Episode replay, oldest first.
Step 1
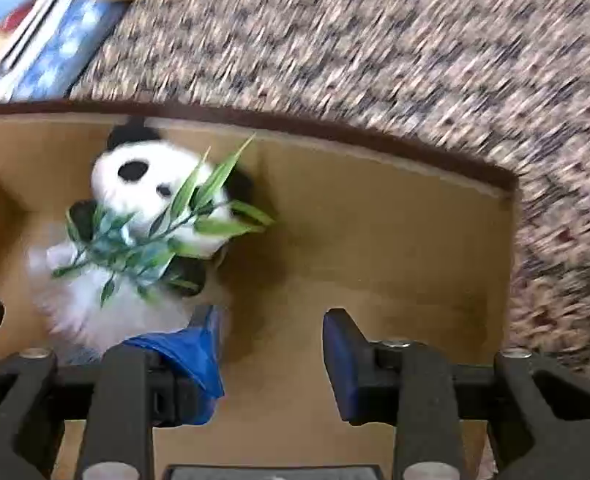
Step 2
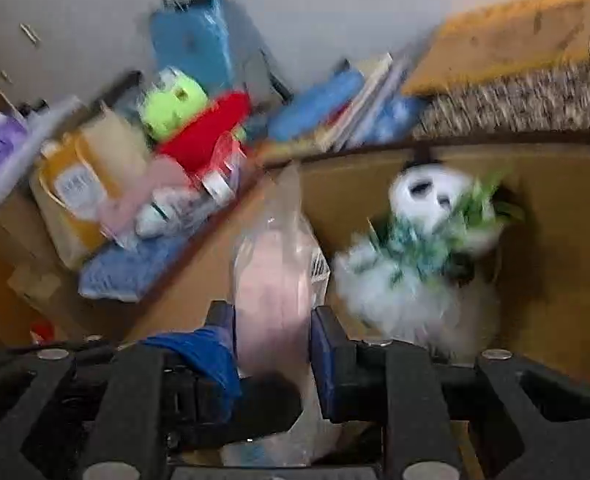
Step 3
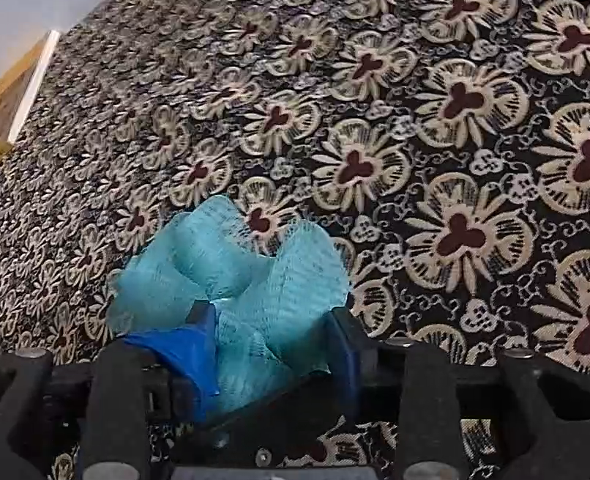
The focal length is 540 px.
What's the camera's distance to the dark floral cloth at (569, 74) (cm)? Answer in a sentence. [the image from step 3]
Judging by eye, the dark floral cloth at (569, 74) is 16.3 cm from the camera.
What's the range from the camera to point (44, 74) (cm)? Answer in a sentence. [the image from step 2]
From where the picture was taken, point (44, 74) is about 178.9 cm away.
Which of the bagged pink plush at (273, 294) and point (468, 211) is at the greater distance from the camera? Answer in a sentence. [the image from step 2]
Between the bagged pink plush at (273, 294) and point (468, 211), the one lying at greater depth is point (468, 211).
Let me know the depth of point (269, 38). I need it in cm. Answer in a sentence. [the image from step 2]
Point (269, 38) has a depth from the camera of 99.5 cm.
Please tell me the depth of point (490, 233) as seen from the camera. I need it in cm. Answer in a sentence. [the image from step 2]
The distance between the lens and point (490, 233) is 28.0 cm.
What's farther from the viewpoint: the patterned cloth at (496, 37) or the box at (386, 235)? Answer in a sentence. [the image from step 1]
From the camera's viewpoint, the farther of the patterned cloth at (496, 37) and the box at (386, 235) is the patterned cloth.
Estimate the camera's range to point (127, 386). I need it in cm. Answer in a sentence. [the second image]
Relative to the camera, point (127, 386) sits at a depth of 7.8 cm.
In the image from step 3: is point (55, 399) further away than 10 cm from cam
no
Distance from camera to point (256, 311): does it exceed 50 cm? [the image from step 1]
no
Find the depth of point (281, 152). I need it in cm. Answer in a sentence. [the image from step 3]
Point (281, 152) appears at a camera distance of 23.7 cm.
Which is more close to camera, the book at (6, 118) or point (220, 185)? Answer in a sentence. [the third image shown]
From the camera's viewpoint, the closer of the book at (6, 118) and point (220, 185) is point (220, 185).
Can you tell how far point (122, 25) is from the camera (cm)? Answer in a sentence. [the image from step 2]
Measured from the camera, point (122, 25) is 124.6 cm away.
